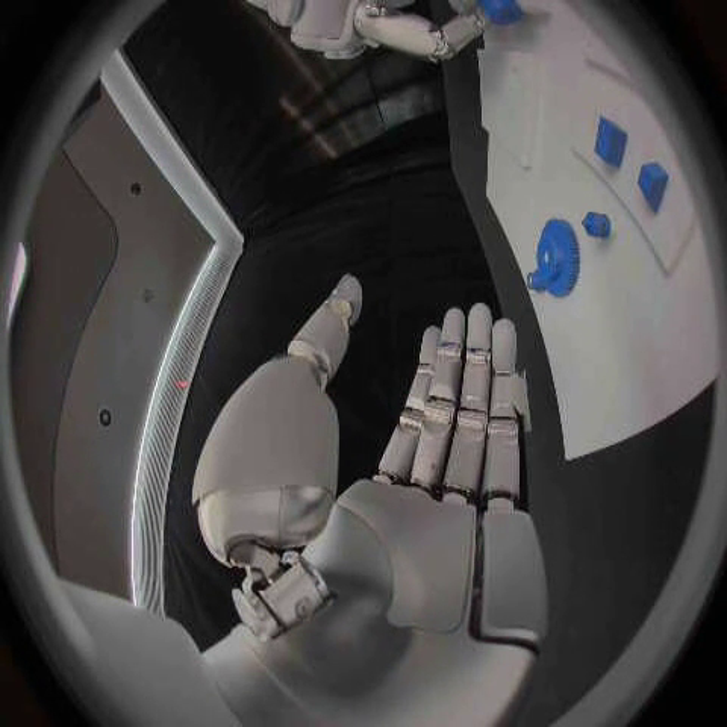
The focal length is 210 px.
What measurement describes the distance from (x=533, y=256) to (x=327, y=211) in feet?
4.323

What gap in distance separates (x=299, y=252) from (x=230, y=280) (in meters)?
0.866

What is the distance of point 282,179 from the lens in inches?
44.12

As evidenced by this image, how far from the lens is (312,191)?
3.924ft

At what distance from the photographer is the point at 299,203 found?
50.98 inches

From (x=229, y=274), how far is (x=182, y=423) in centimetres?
119.2

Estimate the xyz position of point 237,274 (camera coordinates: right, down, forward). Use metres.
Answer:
(-1.119, -0.641, 1.551)

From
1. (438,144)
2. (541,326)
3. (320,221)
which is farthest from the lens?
(320,221)

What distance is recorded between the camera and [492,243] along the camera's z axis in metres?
0.310

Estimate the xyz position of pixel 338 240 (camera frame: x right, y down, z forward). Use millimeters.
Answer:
(-148, -570, 1083)

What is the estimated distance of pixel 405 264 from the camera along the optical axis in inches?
34.28

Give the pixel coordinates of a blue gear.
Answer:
[556, 255]

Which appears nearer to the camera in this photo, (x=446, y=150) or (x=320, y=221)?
(x=446, y=150)

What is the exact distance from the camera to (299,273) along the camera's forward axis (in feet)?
3.784

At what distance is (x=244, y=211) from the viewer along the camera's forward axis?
55.16 inches

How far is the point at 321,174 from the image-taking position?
1.073 metres

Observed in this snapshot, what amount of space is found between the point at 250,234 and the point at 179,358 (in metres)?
1.119

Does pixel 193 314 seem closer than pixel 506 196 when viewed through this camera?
No
